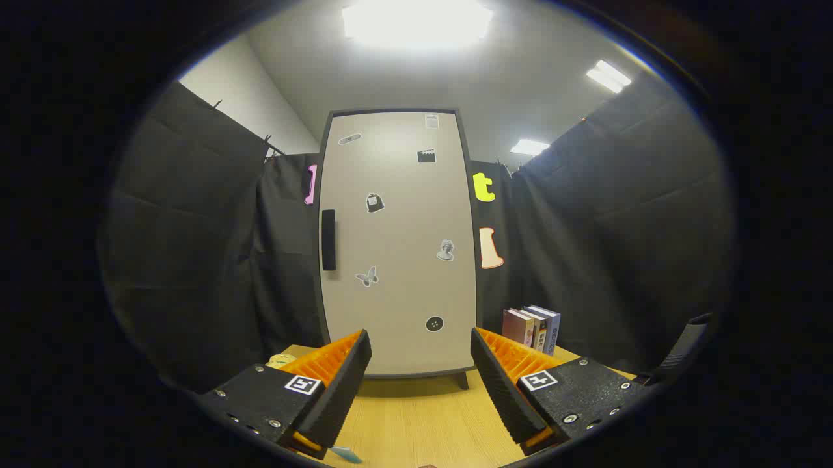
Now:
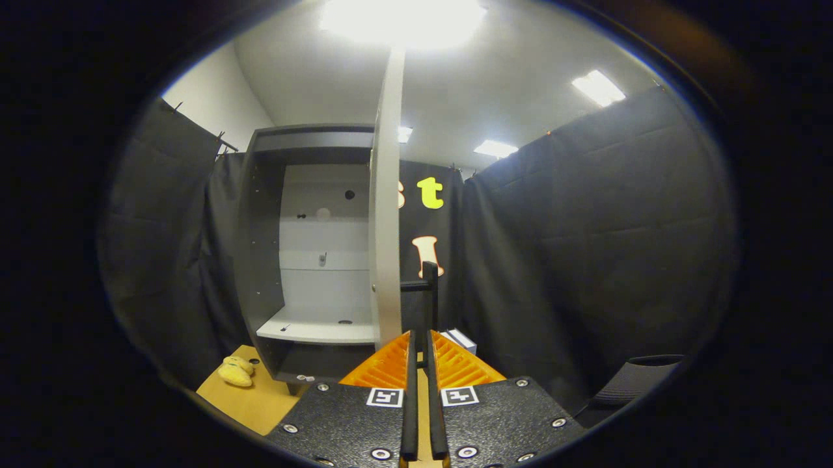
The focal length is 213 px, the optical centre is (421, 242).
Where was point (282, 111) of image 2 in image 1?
[318, 120]
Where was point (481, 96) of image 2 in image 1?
[505, 95]
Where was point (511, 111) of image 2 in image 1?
[535, 108]
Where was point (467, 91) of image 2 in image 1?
[491, 92]
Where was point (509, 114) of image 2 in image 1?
[534, 111]
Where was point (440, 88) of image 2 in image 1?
[466, 91]
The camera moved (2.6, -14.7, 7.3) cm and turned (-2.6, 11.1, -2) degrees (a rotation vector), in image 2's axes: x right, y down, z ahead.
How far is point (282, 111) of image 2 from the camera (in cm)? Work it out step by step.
Match in image 1: (318, 120)
Lens distortion: too large to triangulate
Depth by eye ≈ 161.2 cm
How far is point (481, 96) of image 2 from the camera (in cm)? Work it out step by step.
Match in image 1: (505, 95)
Lens distortion: too large to triangulate
Depth by eye ≈ 170.0 cm
